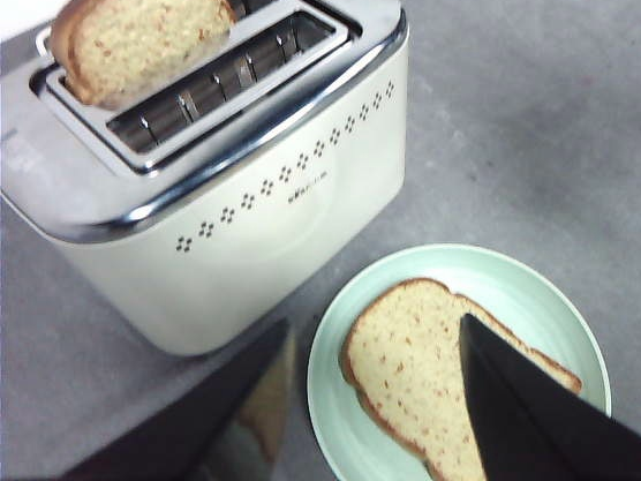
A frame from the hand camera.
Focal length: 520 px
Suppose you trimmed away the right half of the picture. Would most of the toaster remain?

yes

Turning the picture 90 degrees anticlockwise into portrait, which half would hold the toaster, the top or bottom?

bottom

